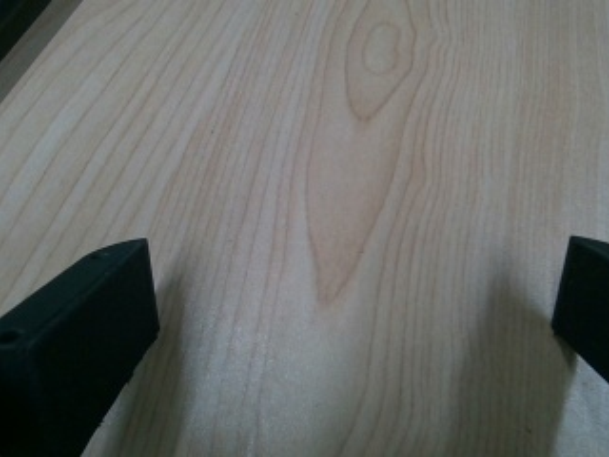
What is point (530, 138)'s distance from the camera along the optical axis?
155mm

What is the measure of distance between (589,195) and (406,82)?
8.0 cm

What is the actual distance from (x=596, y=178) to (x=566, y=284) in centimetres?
7.2

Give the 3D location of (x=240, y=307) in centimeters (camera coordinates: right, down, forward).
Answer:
(-2.0, 2.4, 12.8)

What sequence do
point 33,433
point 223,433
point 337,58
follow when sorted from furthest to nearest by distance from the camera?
point 337,58 → point 223,433 → point 33,433

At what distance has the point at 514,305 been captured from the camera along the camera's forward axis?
126 mm

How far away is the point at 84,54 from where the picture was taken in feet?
0.582

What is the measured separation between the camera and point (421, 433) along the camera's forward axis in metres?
0.112

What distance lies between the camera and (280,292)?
13.0 cm

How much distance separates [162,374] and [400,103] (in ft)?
0.419

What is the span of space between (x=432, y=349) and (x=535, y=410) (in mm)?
32

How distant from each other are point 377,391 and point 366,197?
63 millimetres

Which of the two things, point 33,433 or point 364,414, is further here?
point 364,414

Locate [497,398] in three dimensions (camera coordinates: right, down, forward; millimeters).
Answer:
(55, 48, 115)

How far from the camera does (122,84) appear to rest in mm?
169

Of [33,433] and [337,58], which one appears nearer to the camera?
[33,433]

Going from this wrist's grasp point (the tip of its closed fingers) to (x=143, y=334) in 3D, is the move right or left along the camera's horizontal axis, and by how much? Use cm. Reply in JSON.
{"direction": "left", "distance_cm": 4.6}

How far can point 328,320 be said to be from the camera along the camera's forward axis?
0.126 metres

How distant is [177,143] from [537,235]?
0.132m

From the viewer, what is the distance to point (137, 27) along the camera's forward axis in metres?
0.183

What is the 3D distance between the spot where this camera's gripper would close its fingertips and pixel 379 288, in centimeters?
2.4

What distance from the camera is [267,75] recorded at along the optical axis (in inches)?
6.70

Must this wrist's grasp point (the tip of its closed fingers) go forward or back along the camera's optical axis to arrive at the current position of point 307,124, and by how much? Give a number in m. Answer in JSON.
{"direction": "forward", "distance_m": 0.045}

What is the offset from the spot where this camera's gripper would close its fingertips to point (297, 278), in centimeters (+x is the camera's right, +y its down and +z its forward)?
(-1.3, 0.9, 1.9)

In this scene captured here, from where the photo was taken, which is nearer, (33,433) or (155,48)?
(33,433)

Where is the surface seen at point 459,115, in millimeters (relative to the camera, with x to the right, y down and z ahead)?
(61, -44, 160)

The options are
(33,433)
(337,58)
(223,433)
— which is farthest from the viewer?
(337,58)
